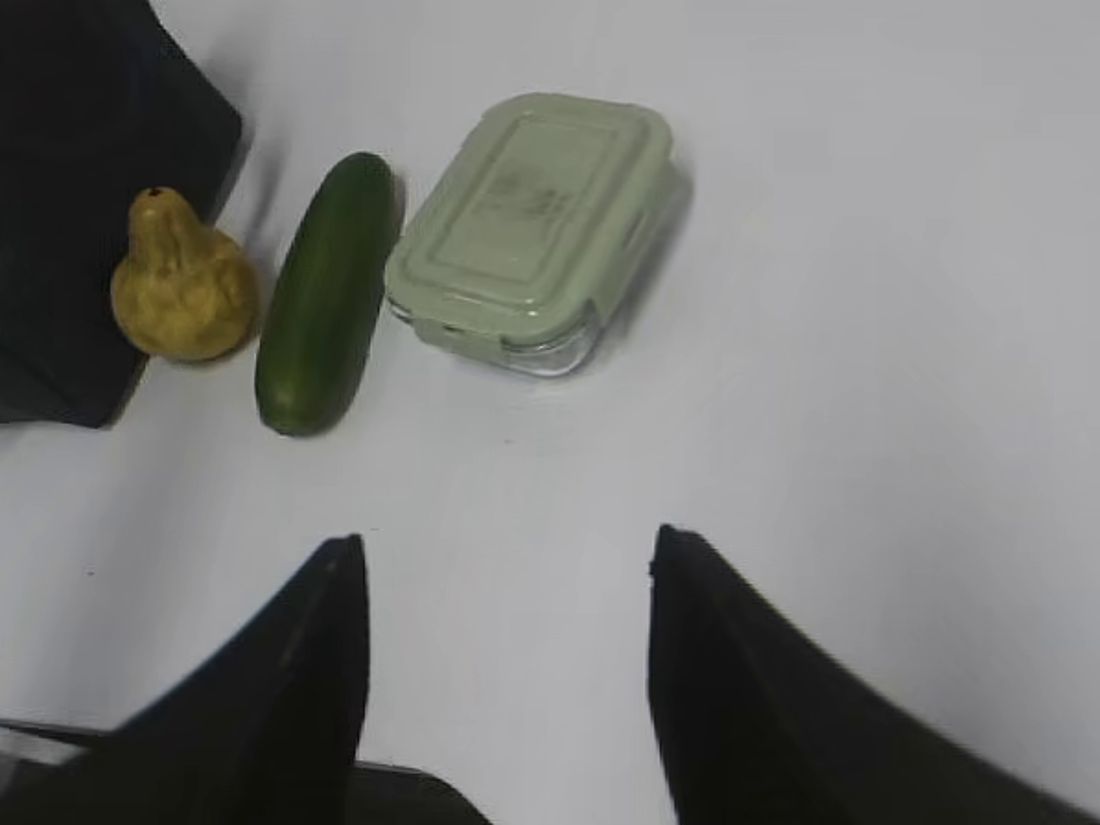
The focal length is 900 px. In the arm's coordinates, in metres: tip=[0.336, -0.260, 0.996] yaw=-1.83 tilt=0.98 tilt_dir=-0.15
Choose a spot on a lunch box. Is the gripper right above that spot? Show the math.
Lunch box: at (533, 225)
Going straight down, the gripper lands at: (604, 820)
Offset right in the picture ≈ -0.011 m
Offset up in the picture ≈ 0.233 m
Picture right, in the arm's axes = (cos(yaw), sin(yaw)) = (cos(-1.83), sin(-1.83)) = (-0.256, -0.967)
Picture up, in the arm's axes = (-sin(yaw), cos(yaw)) = (0.967, -0.256)
Move = offset right × picture right + offset up × picture up = -0.011 × (-0.256, -0.967) + 0.233 × (0.967, -0.256) = (0.228, -0.049) m
New position = tip + move = (0.336, -0.260) + (0.228, -0.049) = (0.564, -0.309) m
Length of the move = √(0.228² + (-0.049)²) = 0.233 m
Lined up (within 0.02 m)? 0.233 ≥ 0.02, so no
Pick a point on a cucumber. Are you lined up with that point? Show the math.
Cucumber: at (328, 293)
Going straight down, the gripper lands at: (604, 820)
Offset right in the picture ≈ -0.116 m
Offset up in the picture ≈ 0.238 m
Picture right, in the arm's axes = (cos(yaw), sin(yaw)) = (cos(-1.83), sin(-1.83)) = (-0.256, -0.967)
Picture up, in the arm's axes = (-sin(yaw), cos(yaw)) = (0.967, -0.256)
Move = offset right × picture right + offset up × picture up = -0.116 × (-0.256, -0.967) + 0.238 × (0.967, -0.256) = (0.260, 0.051) m
New position = tip + move = (0.336, -0.260) + (0.260, 0.051) = (0.596, -0.209) m
Length of the move = √(0.260² + 0.051²) = 0.265 m
Lined up (within 0.02 m)? 0.265 ≥ 0.02, so no
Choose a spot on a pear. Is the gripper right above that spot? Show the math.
Pear: at (185, 284)
Going straight down, the gripper lands at: (604, 820)
Offset right in the picture ≈ -0.184 m
Offset up in the picture ≈ 0.243 m
Picture right, in the arm's axes = (cos(yaw), sin(yaw)) = (cos(-1.83), sin(-1.83)) = (-0.256, -0.967)
Picture up, in the arm's axes = (-sin(yaw), cos(yaw)) = (0.967, -0.256)
Move = offset right × picture right + offset up × picture up = -0.184 × (-0.256, -0.967) + 0.243 × (0.967, -0.256) = (0.282, 0.116) m
New position = tip + move = (0.336, -0.260) + (0.282, 0.116) = (0.618, -0.144) m
Length of the move = √(0.282² + 0.116²) = 0.305 m
Lined up (within 0.02 m)? 0.305 ≥ 0.02, so no
